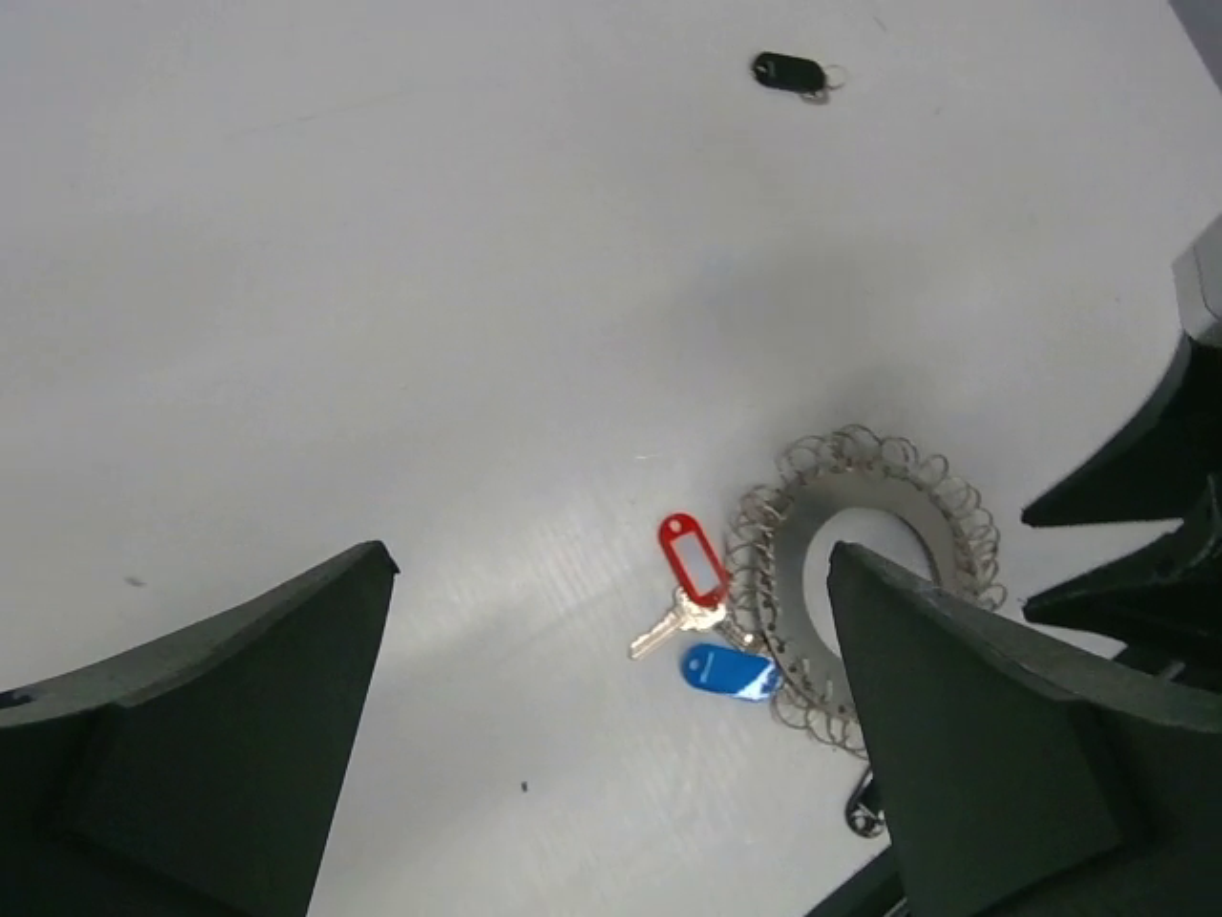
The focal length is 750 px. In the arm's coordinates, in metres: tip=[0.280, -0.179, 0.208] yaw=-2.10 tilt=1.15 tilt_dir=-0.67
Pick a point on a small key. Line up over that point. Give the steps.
Small key: pixel (684, 616)
Where the gripper would land: (480, 609)
Gap right in the image ≈ 0.098 m
Gap up in the image ≈ -0.001 m
Image right, in the arm's axes = (cos(yaw), sin(yaw)) = (cos(-2.10), sin(-2.10)) = (-0.505, -0.863)
Image up, in the arm's axes = (-sin(yaw), cos(yaw)) = (0.863, -0.505)
Move = gap right × image right + gap up × image up = 0.098 × (-0.505, -0.863) + (-0.001) × (0.863, -0.505) = (-0.050, -0.084) m
Target = tip + move = (0.280, -0.179) + (-0.050, -0.084) = (0.230, -0.263) m
Length of the move = √((-0.050)² + (-0.084)²) = 0.098 m
Already lined up (within 0.02 m)? 0.098 ≥ 0.02, so no
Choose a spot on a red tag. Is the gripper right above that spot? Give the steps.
Red tag: pixel (690, 553)
Where the gripper would land: (480, 609)
Gap right in the image ≈ 0.101 m
Gap up in the image ≈ 0.030 m
Image right, in the arm's axes = (cos(yaw), sin(yaw)) = (cos(-2.10), sin(-2.10)) = (-0.505, -0.863)
Image up, in the arm's axes = (-sin(yaw), cos(yaw)) = (0.863, -0.505)
Move = gap right × image right + gap up × image up = 0.101 × (-0.505, -0.863) + 0.030 × (0.863, -0.505) = (-0.025, -0.102) m
Target = tip + move = (0.280, -0.179) + (-0.025, -0.102) = (0.255, -0.281) m
Length of the move = √((-0.025)² + (-0.102)²) = 0.105 m
Lined up (within 0.02 m)? 0.105 ≥ 0.02, so no
